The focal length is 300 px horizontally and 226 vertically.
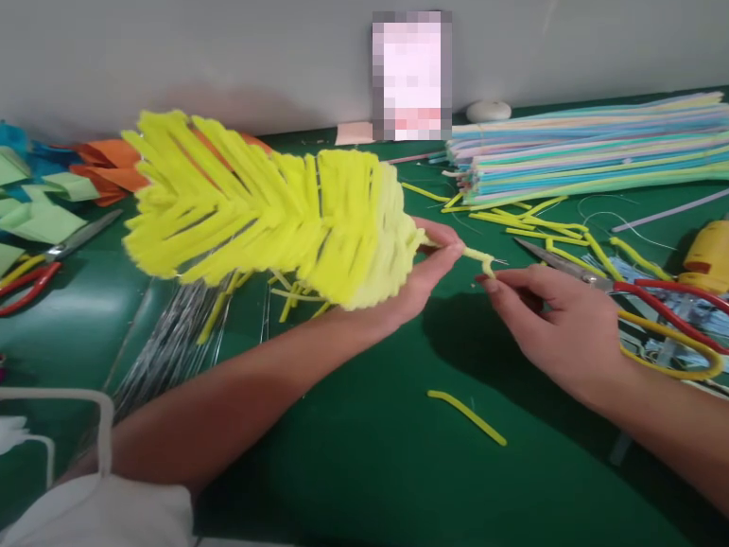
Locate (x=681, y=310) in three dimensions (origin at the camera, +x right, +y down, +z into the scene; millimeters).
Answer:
(280, 43, 247)

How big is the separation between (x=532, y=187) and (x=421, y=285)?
0.221m

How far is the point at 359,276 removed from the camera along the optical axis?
187mm

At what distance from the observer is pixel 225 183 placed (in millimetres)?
160

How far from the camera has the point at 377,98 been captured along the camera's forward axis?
354mm

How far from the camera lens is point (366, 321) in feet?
0.717

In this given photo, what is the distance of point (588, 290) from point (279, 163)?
218 millimetres

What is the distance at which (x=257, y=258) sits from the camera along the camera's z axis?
163 millimetres

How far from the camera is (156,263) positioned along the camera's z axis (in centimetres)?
14.4

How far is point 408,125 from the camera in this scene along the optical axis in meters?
0.442

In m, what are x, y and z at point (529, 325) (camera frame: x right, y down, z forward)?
(0.114, 0.047, 0.200)

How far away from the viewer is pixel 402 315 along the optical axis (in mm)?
218

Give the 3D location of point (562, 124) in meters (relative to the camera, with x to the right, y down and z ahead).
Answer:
(0.229, -0.226, 0.317)

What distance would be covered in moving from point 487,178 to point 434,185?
0.072 metres

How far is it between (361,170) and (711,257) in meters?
0.324

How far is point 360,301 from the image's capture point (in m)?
0.187

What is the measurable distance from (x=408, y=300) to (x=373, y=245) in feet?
0.193

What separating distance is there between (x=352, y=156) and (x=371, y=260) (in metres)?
0.091
